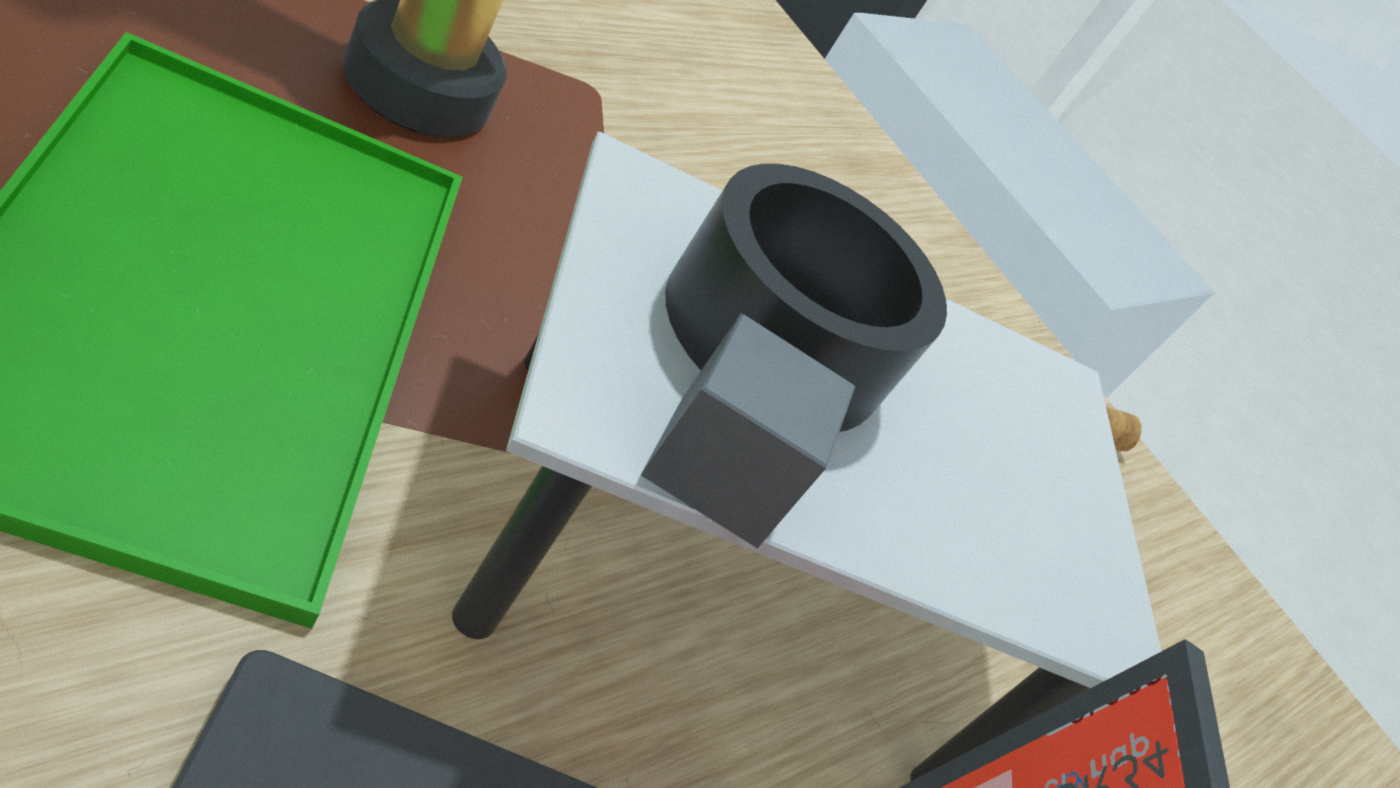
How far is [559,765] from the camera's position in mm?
479

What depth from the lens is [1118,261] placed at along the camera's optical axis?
5.631 ft

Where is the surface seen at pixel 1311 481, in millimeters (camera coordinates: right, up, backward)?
(1211, -173, -2512)

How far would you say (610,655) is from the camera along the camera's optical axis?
0.524 meters

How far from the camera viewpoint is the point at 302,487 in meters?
0.503

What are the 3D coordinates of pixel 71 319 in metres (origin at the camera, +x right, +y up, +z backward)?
(-0.250, 0.030, -0.504)

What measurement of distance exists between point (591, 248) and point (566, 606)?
0.495 ft

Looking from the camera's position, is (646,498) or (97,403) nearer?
(646,498)

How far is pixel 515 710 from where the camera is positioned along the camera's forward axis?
1.594 ft

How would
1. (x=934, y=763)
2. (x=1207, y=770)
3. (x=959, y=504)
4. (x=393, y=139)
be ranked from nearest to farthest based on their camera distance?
1. (x=1207, y=770)
2. (x=959, y=504)
3. (x=934, y=763)
4. (x=393, y=139)

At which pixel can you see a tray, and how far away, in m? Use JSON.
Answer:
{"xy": [204, 328], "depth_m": 0.532}

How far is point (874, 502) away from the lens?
0.470 m

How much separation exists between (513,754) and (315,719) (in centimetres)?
7.2

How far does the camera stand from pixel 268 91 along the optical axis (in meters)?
0.658

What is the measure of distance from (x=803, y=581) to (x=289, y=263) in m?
0.281

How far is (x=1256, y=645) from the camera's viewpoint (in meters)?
0.747

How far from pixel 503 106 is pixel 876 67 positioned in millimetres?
1200

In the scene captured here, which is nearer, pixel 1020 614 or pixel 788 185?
pixel 1020 614
